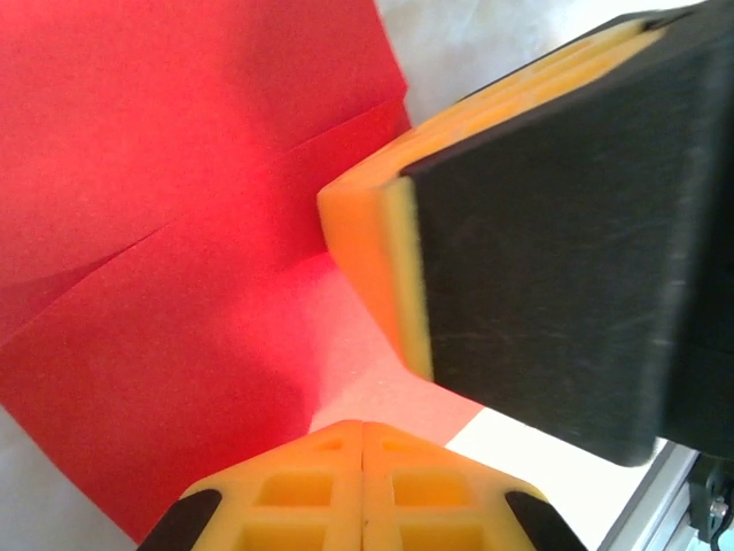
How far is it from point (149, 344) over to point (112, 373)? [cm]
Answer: 0.8 centimetres
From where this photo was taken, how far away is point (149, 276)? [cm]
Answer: 8.0 centimetres
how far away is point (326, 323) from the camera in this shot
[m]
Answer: 0.104 metres
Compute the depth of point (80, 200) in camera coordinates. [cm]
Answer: 7.2 centimetres
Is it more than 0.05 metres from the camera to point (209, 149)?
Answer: yes
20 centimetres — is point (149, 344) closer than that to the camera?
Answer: yes
